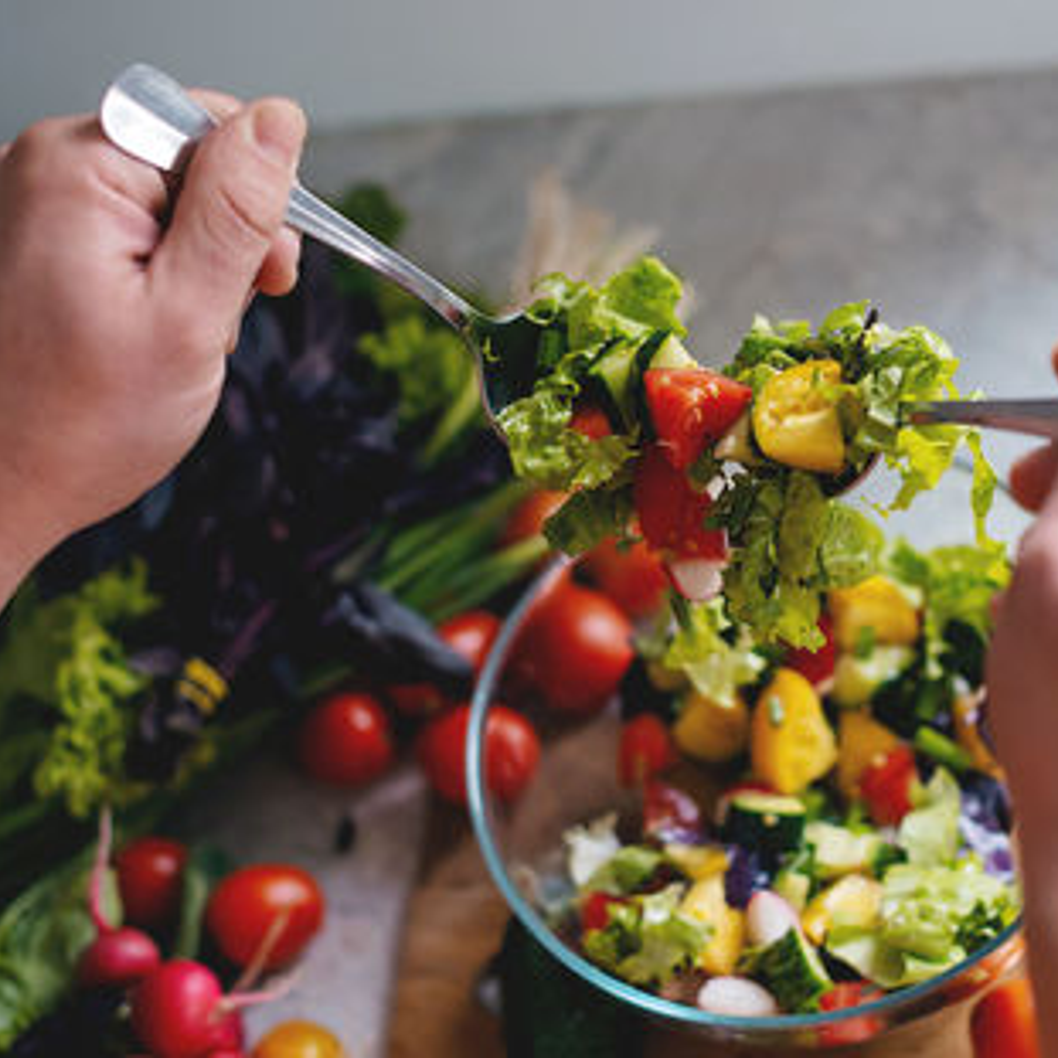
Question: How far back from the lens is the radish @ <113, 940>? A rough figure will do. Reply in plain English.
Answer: Relative to the camera, the radish @ <113, 940> sits at a depth of 91 cm.

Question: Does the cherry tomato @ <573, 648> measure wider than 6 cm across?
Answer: no

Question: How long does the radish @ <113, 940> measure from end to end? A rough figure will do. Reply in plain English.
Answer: Measured end to end, the radish @ <113, 940> is approximately 6 cm.

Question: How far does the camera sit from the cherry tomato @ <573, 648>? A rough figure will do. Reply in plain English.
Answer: The cherry tomato @ <573, 648> has a depth from the camera of 92 cm.

